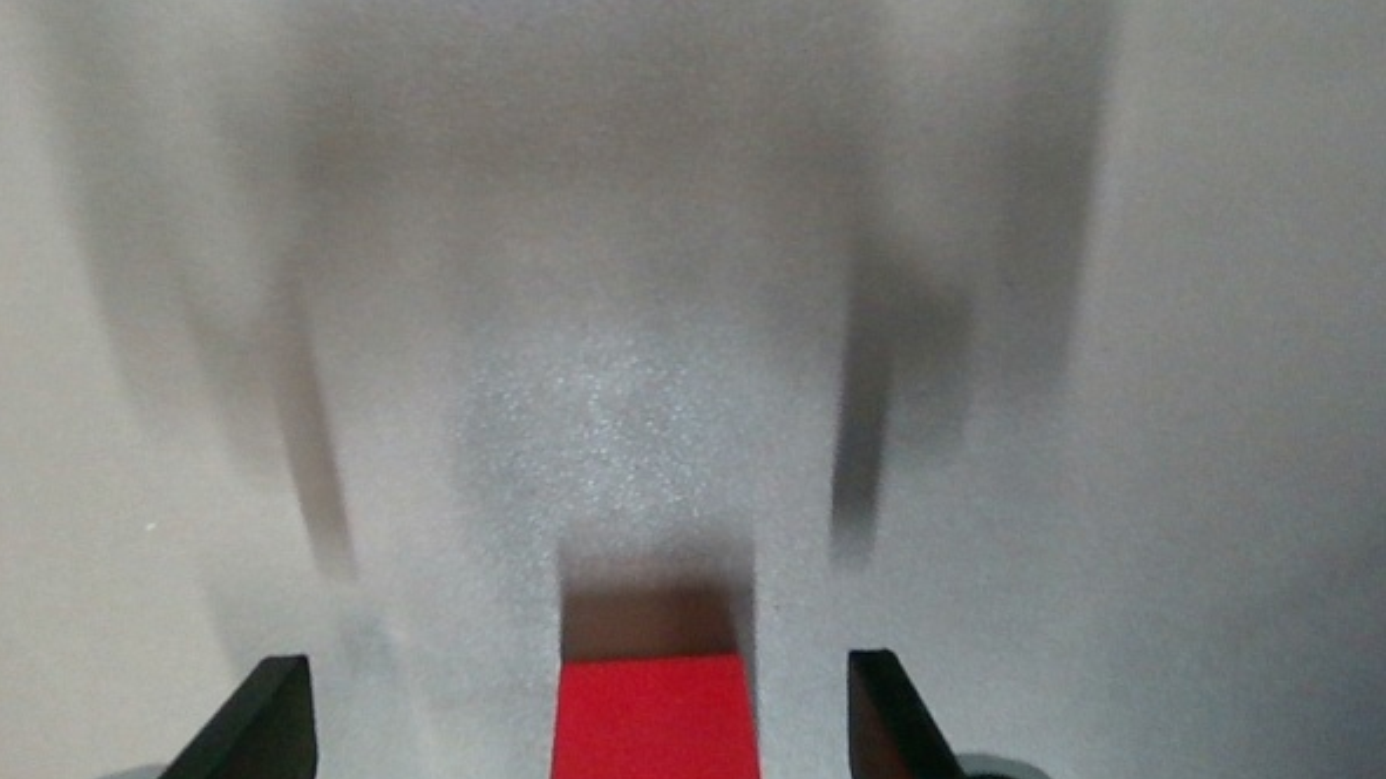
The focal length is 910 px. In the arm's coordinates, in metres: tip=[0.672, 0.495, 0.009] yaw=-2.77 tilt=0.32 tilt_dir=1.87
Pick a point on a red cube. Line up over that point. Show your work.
Red cube: pixel (655, 756)
Spot straight below the gripper: (581, 667)
Error right in the picture ≈ 0.013 m
Error up in the picture ≈ -0.003 m
Picture right, in the arm's axes = (cos(yaw), sin(yaw)) = (cos(-2.77), sin(-2.77)) = (-0.932, -0.363)
Picture up, in the arm's axes = (-sin(yaw), cos(yaw)) = (0.363, -0.932)
Move = error right * picture right + error up * picture up = 0.013 * (-0.932, -0.363) + (-0.003) * (0.363, -0.932) = (-0.013, -0.002) m
New position = tip + move = (0.672, 0.495) + (-0.013, -0.002) = (0.659, 0.493) m
Length of the move = sqrt((-0.013)^2 + (-0.002)^2) = 0.013 m
Lined up before moving (within 0.02 m)? 0.013 < 0.02, so yes
